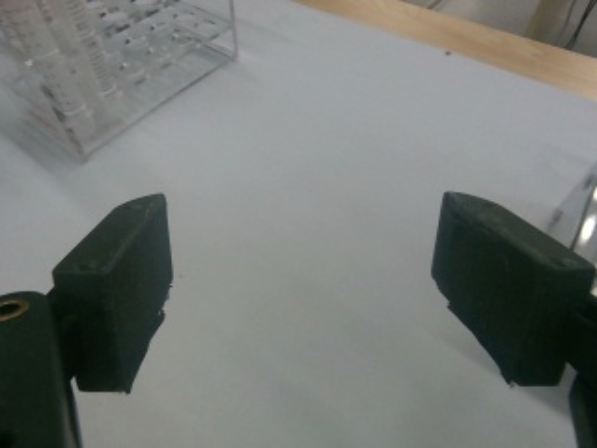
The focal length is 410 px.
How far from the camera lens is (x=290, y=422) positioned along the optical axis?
0.174m

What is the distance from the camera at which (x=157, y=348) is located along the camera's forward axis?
0.626 feet

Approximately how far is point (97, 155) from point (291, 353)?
0.607 feet

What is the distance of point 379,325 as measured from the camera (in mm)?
201

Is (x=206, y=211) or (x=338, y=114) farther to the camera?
(x=338, y=114)

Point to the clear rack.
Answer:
(112, 64)

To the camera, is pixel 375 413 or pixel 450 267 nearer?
pixel 450 267

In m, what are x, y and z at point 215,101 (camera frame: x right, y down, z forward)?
(-0.063, -0.092, 0.302)

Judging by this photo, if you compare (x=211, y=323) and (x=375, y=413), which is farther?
(x=211, y=323)

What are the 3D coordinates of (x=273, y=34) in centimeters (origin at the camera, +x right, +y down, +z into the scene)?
(-2.3, -16.8, 35.8)

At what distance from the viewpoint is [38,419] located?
0.047 m

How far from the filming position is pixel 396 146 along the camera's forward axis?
276 mm

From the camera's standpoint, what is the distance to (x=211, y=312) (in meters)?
0.202

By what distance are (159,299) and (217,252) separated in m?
0.132

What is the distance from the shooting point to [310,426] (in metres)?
0.173

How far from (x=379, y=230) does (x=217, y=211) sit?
0.095 m

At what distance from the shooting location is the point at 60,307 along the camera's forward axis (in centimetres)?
6.9

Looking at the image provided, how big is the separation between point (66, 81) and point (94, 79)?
19mm
